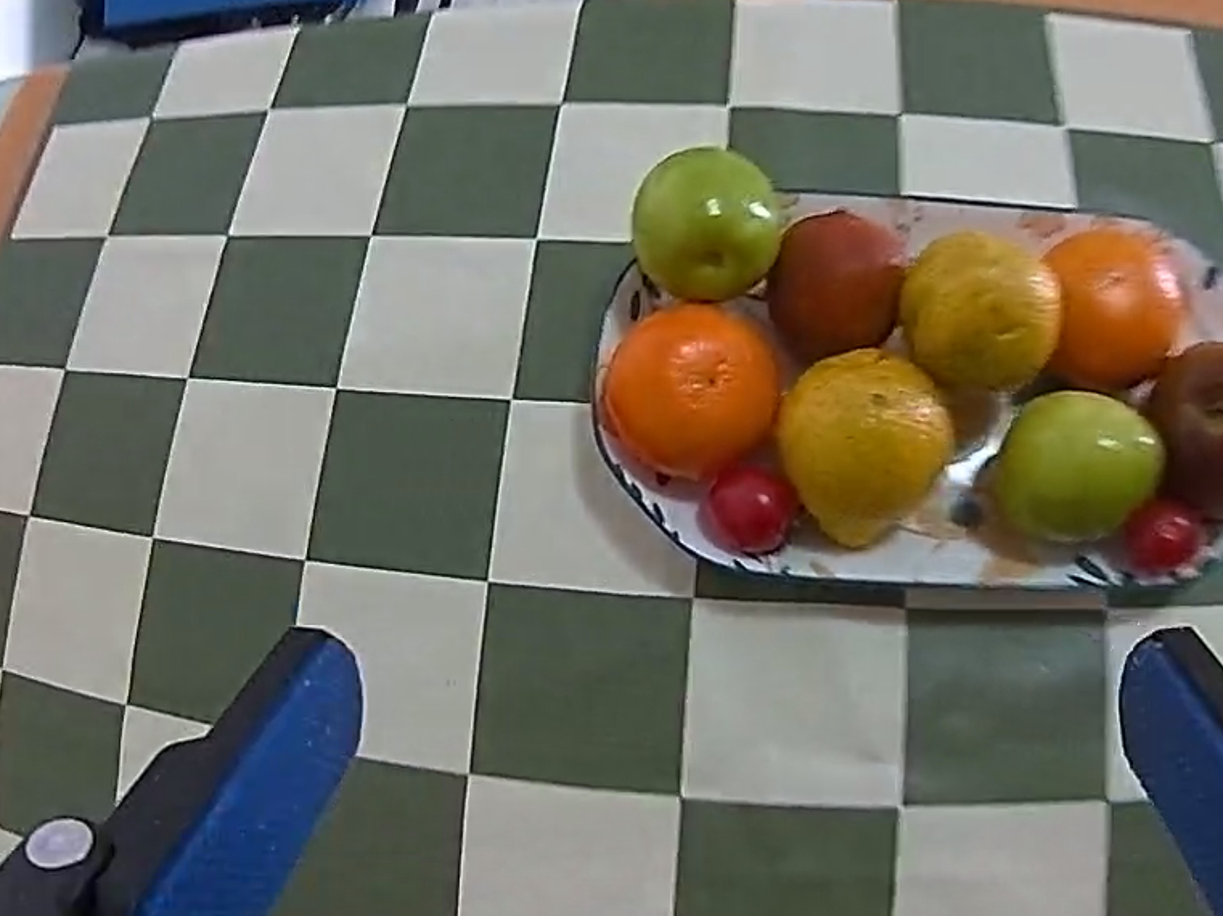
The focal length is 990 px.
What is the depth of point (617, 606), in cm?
36.3
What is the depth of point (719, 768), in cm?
33.8
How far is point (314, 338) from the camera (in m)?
0.412
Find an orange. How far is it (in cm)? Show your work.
Position in the image: (696, 375)
Opposite edges: (601, 391), (778, 391)
Apparent span = 778 - 601 = 177 px
Physical span ≈ 6.2 cm
Distance from the camera = focal length · physical span / apparent span = 990 · 6.2 / 177 = 34.7 cm
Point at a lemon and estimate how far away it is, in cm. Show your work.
Position in the image: (867, 426)
Opposite edges: (807, 369), (916, 505)
Apparent span = √((916 - 807)² + (505 - 369)²) = 174 px
Physical span ≈ 6.0 cm
Distance from the camera = focal length · physical span / apparent span = 990 · 6.0 / 174 = 34.1 cm
